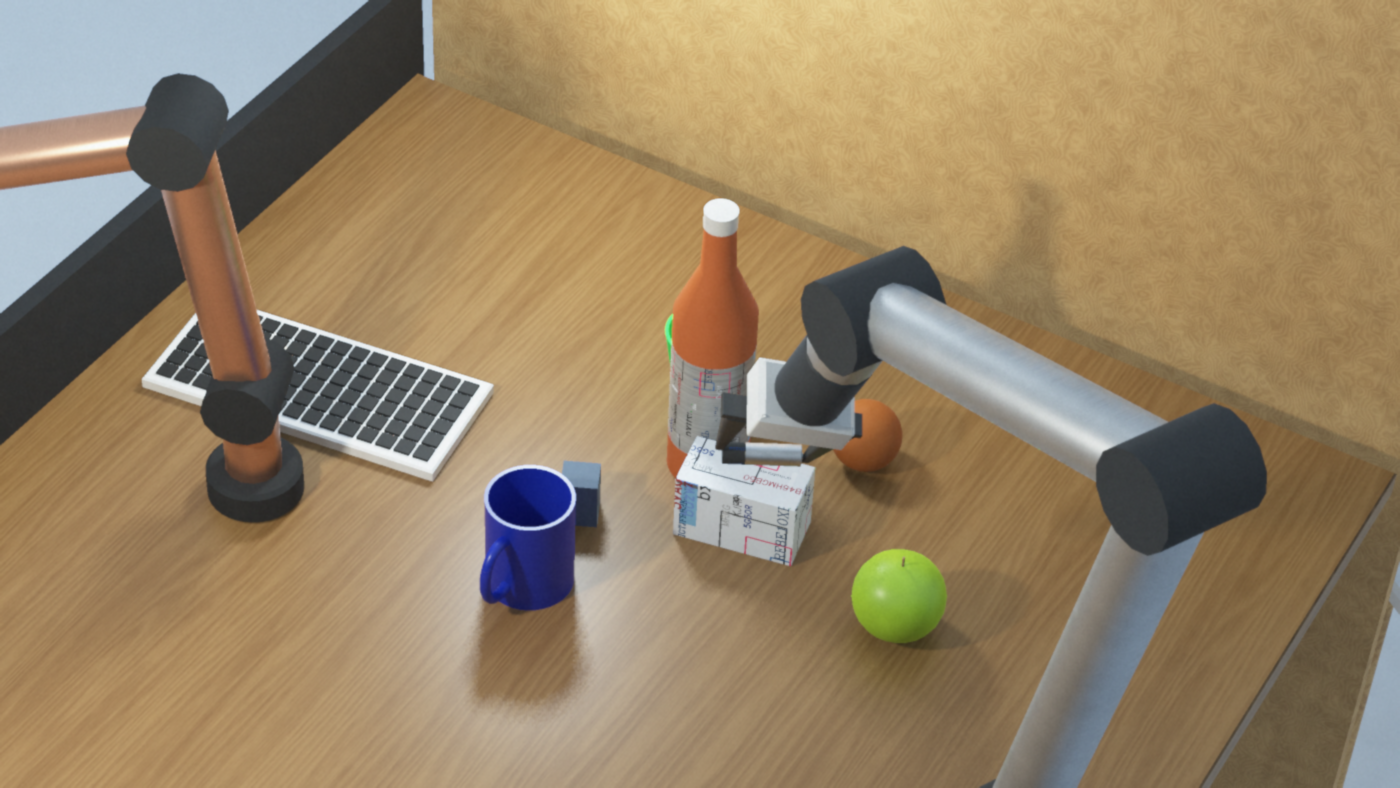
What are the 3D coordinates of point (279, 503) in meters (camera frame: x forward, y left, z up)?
(2.764, 0.376, -0.098)

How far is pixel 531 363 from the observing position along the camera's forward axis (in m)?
2.941

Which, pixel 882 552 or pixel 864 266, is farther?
pixel 882 552

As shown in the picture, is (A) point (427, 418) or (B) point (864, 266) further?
(A) point (427, 418)

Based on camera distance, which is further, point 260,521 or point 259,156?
point 259,156

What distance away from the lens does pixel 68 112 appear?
4.704 meters

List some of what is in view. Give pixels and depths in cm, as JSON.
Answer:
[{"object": "box", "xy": [743, 504], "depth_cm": 272.7}, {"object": "keyboard", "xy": [346, 395], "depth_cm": 287.4}]

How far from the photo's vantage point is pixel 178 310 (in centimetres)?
297.7

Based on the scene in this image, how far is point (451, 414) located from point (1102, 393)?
941 millimetres

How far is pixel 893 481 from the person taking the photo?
9.327ft

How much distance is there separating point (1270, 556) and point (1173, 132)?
0.400 m

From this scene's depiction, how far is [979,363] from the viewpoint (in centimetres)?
214.6

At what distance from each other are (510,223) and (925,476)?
525 millimetres

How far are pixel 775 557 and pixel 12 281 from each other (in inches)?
78.30

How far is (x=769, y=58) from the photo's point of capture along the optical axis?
306.2cm

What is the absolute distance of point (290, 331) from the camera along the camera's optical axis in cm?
293.6

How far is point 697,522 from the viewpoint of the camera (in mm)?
2762

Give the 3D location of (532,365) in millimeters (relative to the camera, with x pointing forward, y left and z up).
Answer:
(2939, 159, 27)
